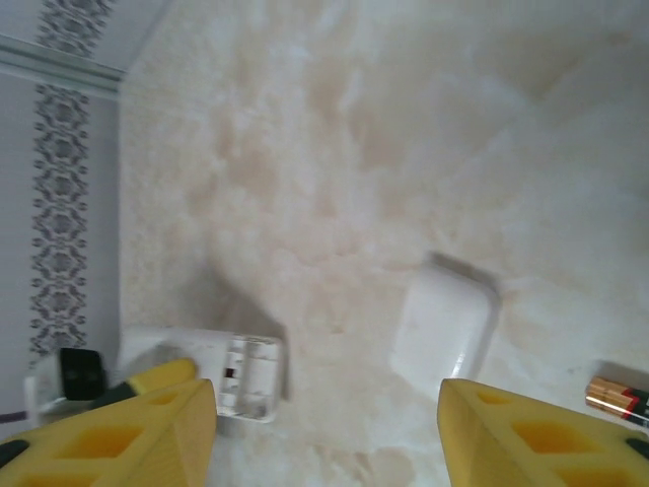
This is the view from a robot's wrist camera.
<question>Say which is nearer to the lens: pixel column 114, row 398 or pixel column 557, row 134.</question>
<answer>pixel column 557, row 134</answer>
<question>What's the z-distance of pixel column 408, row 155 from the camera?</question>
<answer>around 19.4 centimetres</answer>
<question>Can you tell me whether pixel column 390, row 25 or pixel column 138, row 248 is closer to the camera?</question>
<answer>pixel column 390, row 25</answer>
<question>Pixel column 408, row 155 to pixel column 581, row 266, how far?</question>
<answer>around 9.1 centimetres</answer>
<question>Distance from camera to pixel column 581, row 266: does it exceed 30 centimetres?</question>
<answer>no</answer>
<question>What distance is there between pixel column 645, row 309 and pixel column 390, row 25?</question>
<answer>around 17.0 centimetres</answer>
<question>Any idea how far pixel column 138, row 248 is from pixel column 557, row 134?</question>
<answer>around 50.8 centimetres</answer>
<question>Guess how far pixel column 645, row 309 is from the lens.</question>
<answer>around 12.3 centimetres</answer>
